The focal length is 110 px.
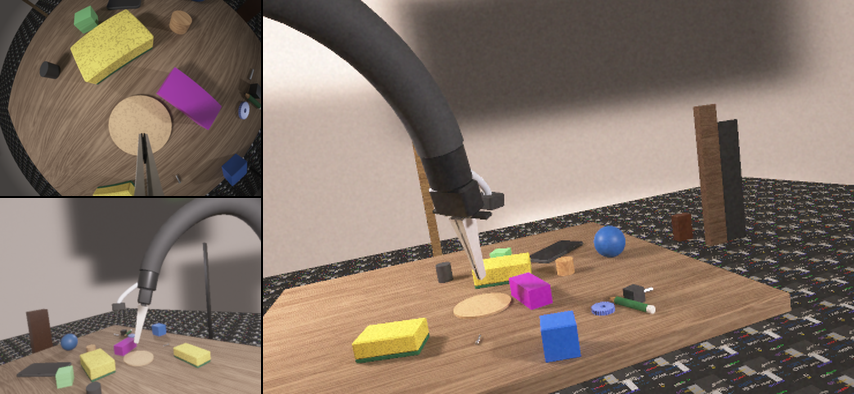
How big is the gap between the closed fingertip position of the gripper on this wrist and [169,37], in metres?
0.162

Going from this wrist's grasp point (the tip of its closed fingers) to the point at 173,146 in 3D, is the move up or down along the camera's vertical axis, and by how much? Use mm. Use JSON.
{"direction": "down", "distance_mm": 37}

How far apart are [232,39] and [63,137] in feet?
1.406

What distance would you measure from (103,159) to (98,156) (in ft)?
0.038

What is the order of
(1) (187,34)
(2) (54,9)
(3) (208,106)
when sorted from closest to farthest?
(3) (208,106), (1) (187,34), (2) (54,9)

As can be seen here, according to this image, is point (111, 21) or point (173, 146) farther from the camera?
point (173, 146)

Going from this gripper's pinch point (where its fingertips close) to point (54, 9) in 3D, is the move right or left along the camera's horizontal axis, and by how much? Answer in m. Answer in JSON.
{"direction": "left", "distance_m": 0.266}

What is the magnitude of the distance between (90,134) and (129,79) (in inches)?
4.69

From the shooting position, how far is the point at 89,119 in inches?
6.91

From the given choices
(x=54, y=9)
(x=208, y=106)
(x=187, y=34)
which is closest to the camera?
(x=208, y=106)

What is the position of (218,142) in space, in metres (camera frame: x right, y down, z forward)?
(0.164, 0.082, 0.140)

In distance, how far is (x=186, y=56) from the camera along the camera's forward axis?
150 mm

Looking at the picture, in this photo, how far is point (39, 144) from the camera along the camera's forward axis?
0.206 m

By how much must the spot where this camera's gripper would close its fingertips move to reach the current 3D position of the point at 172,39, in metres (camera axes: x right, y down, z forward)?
(0.057, -0.143, 0.042)

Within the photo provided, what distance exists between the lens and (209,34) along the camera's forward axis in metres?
0.140

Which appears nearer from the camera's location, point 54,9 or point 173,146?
point 173,146

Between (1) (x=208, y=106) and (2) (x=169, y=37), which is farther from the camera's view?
(2) (x=169, y=37)

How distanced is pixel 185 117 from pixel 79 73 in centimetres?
19.8

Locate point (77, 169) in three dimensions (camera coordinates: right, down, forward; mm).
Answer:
(-121, 162, 184)

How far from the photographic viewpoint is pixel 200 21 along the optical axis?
14.1 cm

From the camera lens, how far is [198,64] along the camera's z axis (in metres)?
0.146

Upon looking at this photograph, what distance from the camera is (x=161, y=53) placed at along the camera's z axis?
0.156 meters

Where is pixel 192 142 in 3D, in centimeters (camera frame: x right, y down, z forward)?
(10.5, 7.6, 14.9)

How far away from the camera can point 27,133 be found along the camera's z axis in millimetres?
216

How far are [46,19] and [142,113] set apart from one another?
16.25 inches

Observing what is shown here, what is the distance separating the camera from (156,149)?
0.154 metres

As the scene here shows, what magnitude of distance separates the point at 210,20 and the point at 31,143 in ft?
1.924
